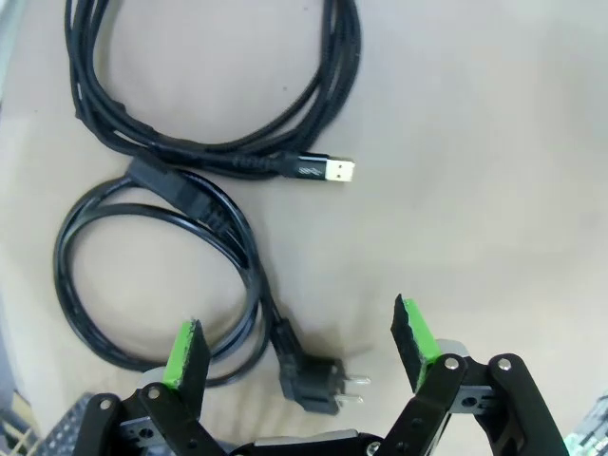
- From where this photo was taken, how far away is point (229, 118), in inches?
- approximately 6.9 inches
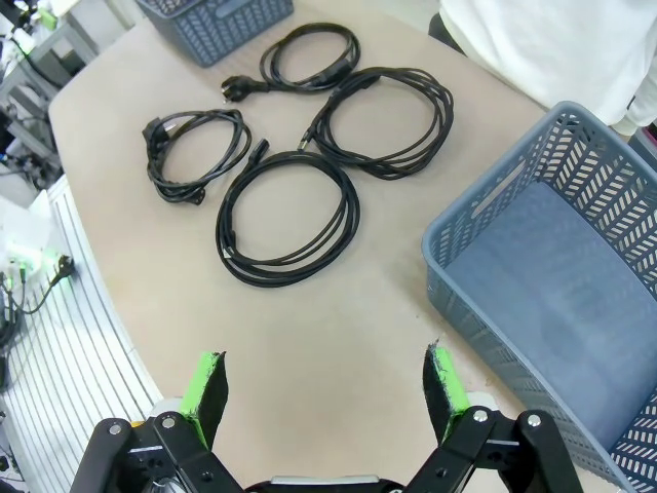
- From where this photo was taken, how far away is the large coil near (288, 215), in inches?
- approximately 16.8 inches
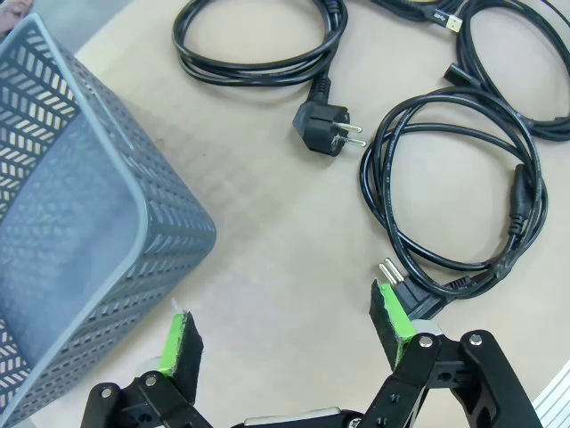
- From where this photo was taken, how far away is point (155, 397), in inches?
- approximately 3.2 inches
